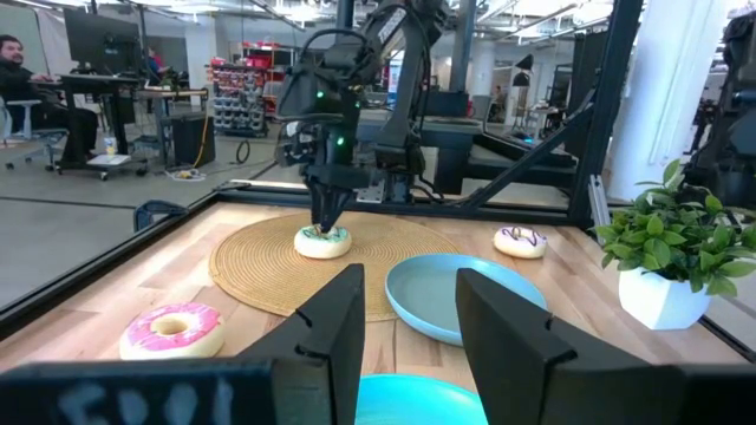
Operator: What is the separation between the fingertips and the donut at <324, 243>? (Unit: metres) Tell me briefly.
Robot: Distance from the claw tips to the donut at <324, 243> is estimated at 0.44 m.
